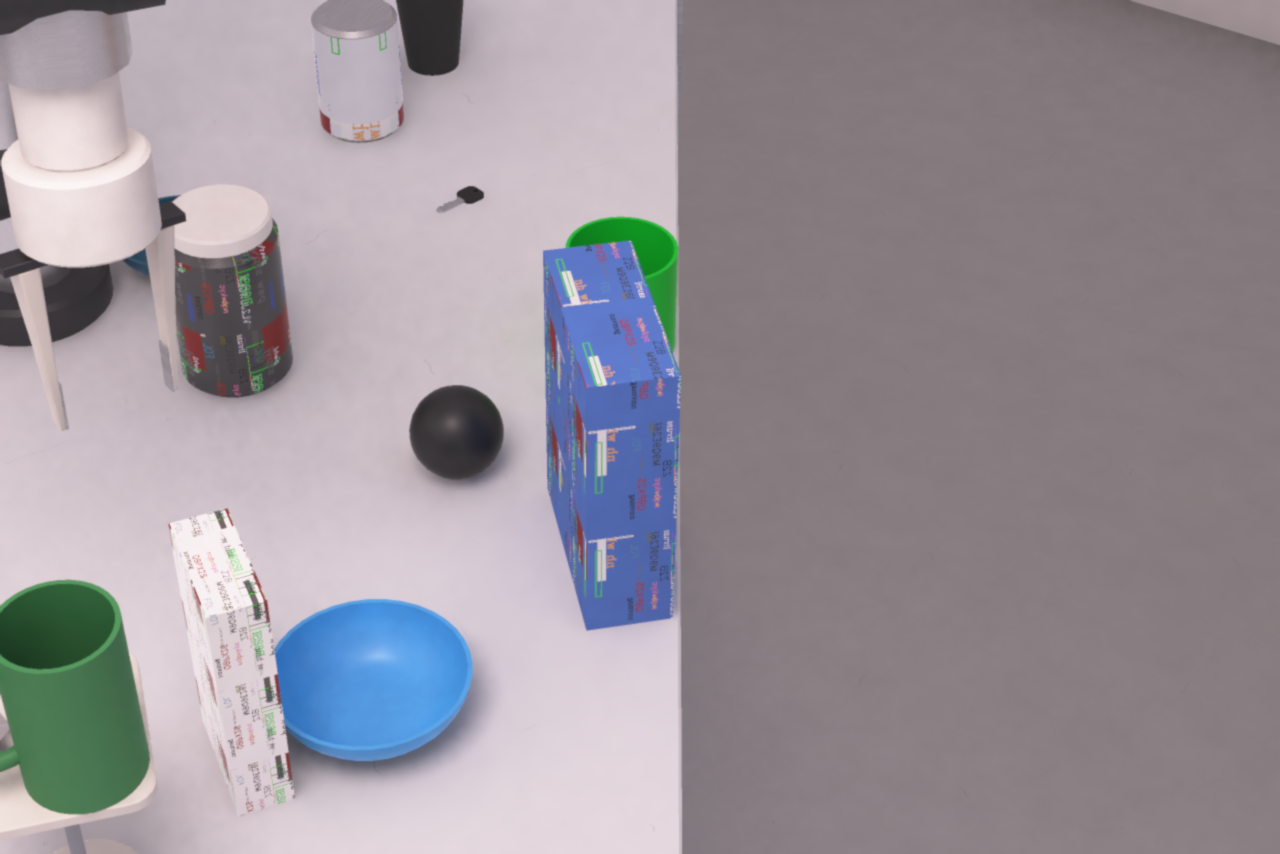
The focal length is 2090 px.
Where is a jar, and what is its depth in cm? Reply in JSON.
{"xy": [230, 292], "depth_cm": 149.7}
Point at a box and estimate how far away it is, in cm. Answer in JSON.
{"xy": [611, 433], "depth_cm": 127.7}
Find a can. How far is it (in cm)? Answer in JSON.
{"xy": [358, 69], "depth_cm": 179.0}
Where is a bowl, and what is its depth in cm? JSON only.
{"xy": [371, 678], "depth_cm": 134.1}
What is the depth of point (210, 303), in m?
1.502
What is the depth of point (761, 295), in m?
3.012
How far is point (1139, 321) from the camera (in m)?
2.977
